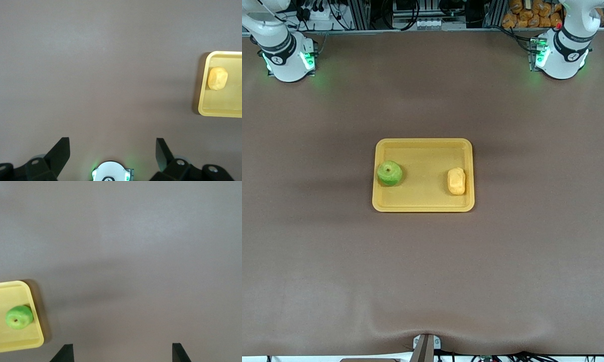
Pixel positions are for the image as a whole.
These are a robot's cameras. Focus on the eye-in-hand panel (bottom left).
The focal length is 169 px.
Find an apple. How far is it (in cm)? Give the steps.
Location: (19, 317)
Endpoints: (15, 307), (22, 328)
Span in the image = sqrt((22 - 15)^2 + (328 - 307)^2) = 22 px
Physical span: about 7.7 cm
Distance = focal length * physical span / span in the image = 169 * 7.7 / 22 = 59.1 cm
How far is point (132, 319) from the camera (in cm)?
65.3
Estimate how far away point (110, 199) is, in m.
0.543
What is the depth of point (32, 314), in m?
0.593
